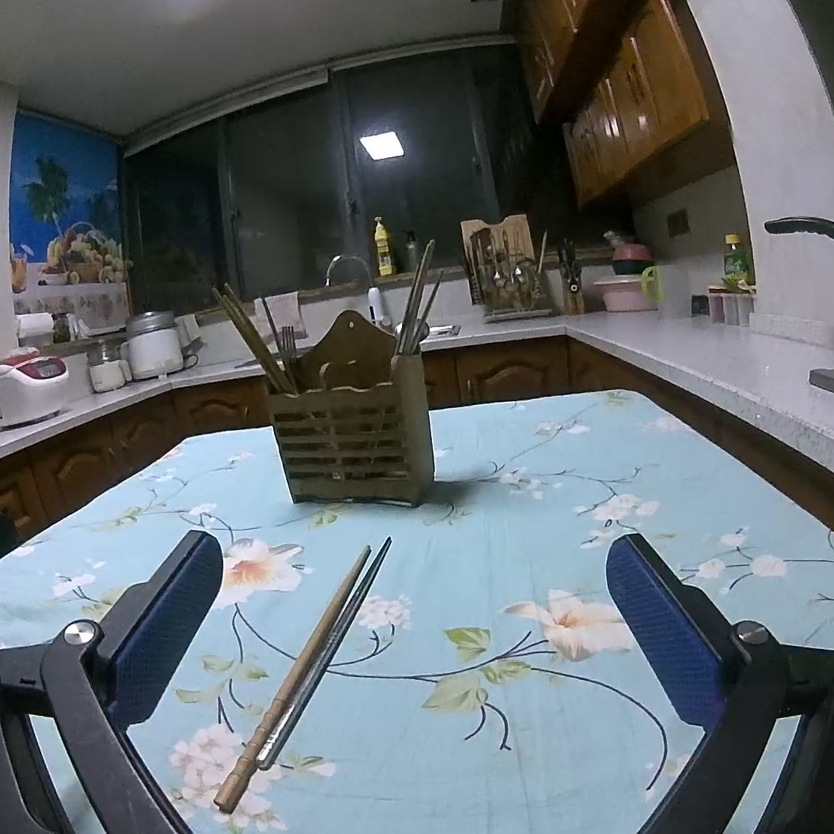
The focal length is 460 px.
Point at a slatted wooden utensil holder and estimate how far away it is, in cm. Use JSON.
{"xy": [354, 436], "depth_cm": 43.0}
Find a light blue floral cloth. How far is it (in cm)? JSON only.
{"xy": [491, 710], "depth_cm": 17.8}
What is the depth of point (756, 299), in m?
0.745
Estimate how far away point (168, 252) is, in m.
2.234
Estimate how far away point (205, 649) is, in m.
0.240
